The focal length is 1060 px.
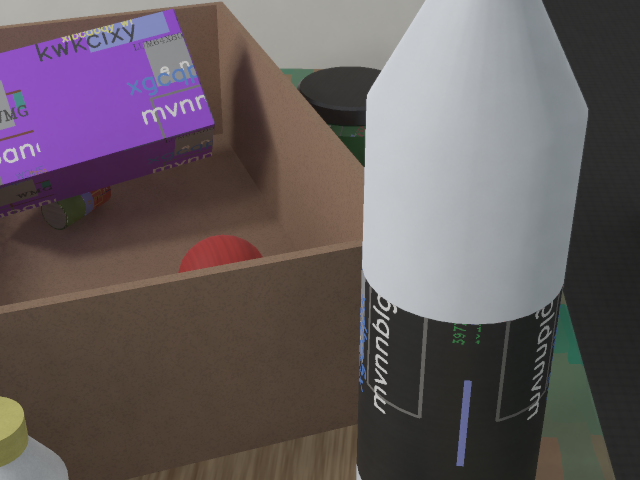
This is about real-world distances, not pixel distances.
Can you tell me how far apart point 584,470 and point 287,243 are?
28.5 cm

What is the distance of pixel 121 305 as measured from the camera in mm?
512

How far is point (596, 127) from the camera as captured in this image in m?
2.90

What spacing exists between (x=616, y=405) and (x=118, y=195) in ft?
4.32

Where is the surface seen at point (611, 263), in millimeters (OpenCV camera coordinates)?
(638, 51, 2308)

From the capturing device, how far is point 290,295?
544 millimetres

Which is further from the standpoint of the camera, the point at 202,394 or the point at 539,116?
the point at 202,394

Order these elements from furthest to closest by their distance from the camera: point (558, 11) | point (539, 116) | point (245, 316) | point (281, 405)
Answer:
point (558, 11) → point (281, 405) → point (245, 316) → point (539, 116)

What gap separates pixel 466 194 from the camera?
395mm

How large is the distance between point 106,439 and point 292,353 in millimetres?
107

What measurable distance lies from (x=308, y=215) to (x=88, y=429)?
240 millimetres

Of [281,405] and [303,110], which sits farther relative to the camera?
[303,110]

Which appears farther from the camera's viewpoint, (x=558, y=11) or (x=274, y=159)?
(x=558, y=11)

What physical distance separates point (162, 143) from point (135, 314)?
0.803 ft

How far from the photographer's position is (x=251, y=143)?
838mm

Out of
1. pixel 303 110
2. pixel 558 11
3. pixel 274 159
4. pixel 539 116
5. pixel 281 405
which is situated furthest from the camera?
pixel 558 11

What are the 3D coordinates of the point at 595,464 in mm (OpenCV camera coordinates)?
(151, 123, 580)

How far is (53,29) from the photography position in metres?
0.83

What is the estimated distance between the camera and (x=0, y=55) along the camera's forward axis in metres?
0.73

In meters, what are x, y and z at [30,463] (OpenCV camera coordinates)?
(-0.119, 0.092, 0.433)

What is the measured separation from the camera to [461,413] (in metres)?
0.45

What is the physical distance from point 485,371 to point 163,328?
17.2 centimetres

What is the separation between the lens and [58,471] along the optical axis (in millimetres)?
446
